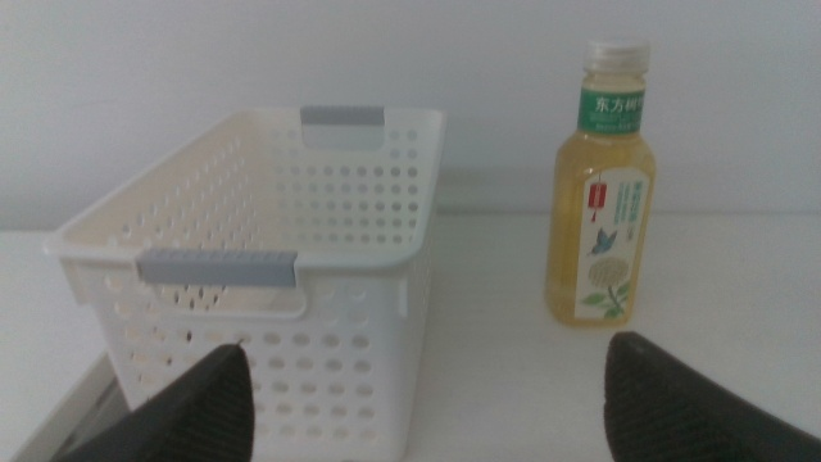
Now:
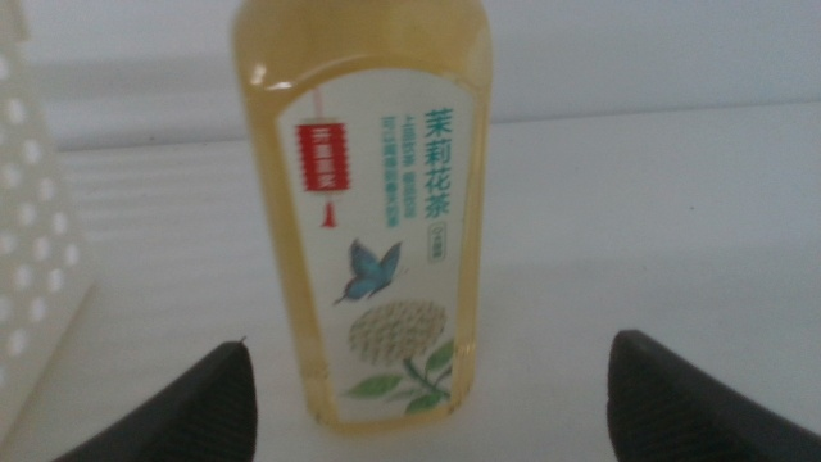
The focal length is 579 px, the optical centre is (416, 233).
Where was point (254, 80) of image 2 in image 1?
[580, 168]
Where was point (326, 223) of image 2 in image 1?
[592, 220]
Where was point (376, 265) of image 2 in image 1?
[606, 239]
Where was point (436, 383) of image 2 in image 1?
[619, 303]
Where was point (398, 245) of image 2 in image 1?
[616, 232]
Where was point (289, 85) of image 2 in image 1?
[592, 170]
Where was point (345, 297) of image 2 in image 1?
[592, 252]
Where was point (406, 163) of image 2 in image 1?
[624, 199]
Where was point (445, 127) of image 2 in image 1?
[640, 188]
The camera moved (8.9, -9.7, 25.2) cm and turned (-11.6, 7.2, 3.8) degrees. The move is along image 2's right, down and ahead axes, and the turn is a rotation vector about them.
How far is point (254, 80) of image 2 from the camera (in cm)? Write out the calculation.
Match in image 1: (580, 168)
Lens distortion: small
With the camera's turn undone = (580, 168) rotated by (11.6, -7.2, -3.8) degrees = (501, 40)
Parallax in x = 501 - 254 = 247 px
Pixels from centre = 501 - 416 = 85 px
Depth = (focal length * move right - pixels from centre * move ahead) / parallax = (579 * 8.9 - 85 * 25.2) / 247 = (5153.1 - 2142) / 247 = 3011.1 / 247 = 12.2 cm
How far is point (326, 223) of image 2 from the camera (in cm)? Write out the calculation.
Match in image 1: (592, 220)
Lens distortion: small
With the camera's turn undone = (592, 220) rotated by (11.6, -7.2, -3.8) degrees = (513, 93)
Parallax in x = 513 - 326 = 187 px
Pixels from centre = 513 - 416 = 97 px
Depth = (focal length * move right - pixels from centre * move ahead) / parallax = (579 * 8.9 - 97 * 25.2) / 187 = (5153.1 - 2444.4) / 187 = 2708.7 / 187 = 14.5 cm
